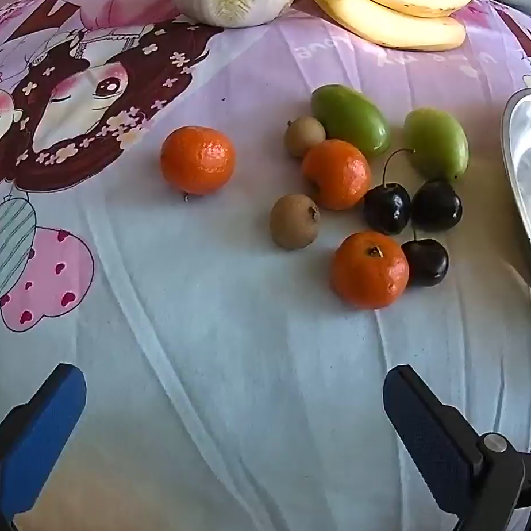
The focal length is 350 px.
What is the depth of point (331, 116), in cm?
18.1
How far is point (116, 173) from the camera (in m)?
0.201
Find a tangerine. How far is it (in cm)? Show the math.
Pixel: (197, 156)
Edges: (160, 156), (235, 164)
Apparent span = √((235 - 160)² + (164 - 156)²) = 75 px
Real span ≈ 3.9 cm
Distance from the camera = focal length · real span / apparent span = 350 · 3.9 / 75 = 18.2 cm
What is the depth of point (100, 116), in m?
0.222
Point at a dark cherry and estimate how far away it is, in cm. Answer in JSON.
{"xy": [427, 257], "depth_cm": 15.4}
